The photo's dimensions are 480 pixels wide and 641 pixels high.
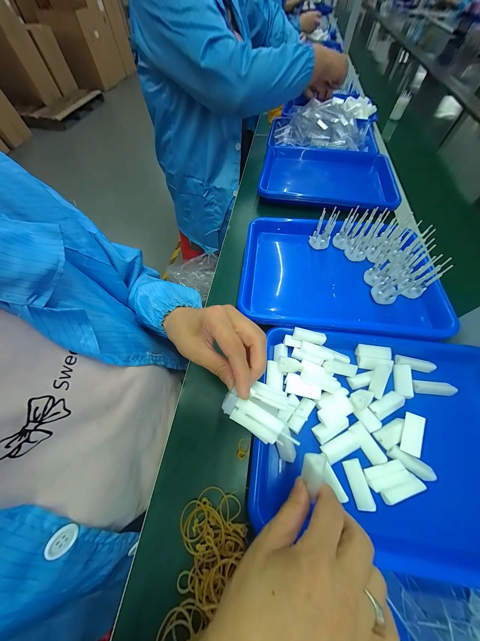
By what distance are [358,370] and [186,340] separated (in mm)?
262

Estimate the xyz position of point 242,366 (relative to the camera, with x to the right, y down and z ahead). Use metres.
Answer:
(0.002, 0.040, 0.178)

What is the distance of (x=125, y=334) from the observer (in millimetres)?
221

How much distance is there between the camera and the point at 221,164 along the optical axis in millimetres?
756

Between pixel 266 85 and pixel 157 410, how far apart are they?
2.758ft

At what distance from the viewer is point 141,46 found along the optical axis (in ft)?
1.861

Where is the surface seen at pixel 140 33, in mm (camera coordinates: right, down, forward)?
(-269, -774, 550)

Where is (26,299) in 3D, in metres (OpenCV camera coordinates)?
(-0.154, -0.015, 0.147)

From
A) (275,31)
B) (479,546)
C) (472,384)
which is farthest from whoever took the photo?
(275,31)

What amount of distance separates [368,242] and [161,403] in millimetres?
443

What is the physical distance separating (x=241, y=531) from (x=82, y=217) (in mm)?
409

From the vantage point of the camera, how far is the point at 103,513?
0.184 metres

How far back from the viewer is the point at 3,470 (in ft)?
0.452

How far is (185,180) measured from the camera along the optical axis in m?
0.835

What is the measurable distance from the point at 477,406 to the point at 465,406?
0.50 inches

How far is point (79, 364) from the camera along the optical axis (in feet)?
0.598

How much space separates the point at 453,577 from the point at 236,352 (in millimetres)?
293

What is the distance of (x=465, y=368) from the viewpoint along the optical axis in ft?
0.985

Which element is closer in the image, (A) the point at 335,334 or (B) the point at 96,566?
(B) the point at 96,566

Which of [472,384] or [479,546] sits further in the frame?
[472,384]

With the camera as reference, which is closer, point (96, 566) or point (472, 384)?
point (96, 566)

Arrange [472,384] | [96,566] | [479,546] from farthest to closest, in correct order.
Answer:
[472,384], [479,546], [96,566]

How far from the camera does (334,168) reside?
23.52 inches
